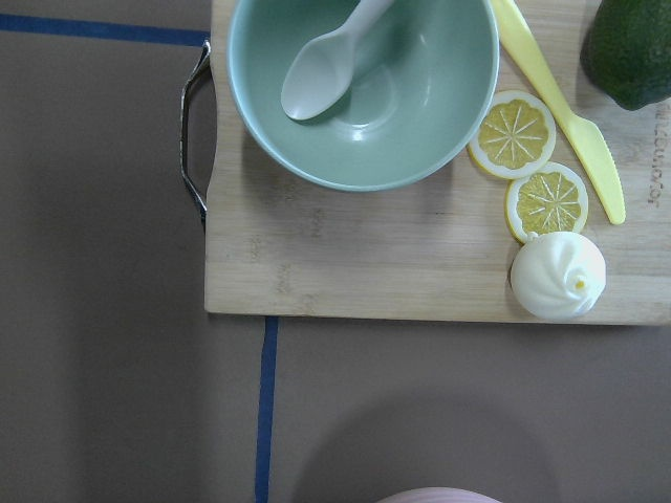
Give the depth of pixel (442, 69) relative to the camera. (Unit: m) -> Maybe 0.280 meters.
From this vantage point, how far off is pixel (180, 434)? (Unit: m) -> The camera is 0.332 meters from pixel (180, 434).
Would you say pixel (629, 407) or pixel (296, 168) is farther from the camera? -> That's pixel (629, 407).
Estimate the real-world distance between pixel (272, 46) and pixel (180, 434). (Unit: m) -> They're about 0.258 meters apart.
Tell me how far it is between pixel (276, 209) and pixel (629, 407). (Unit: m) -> It's about 0.293 meters.
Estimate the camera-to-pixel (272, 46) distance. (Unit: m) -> 0.274 meters or so.
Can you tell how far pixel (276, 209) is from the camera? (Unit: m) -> Looks like 0.318 meters.
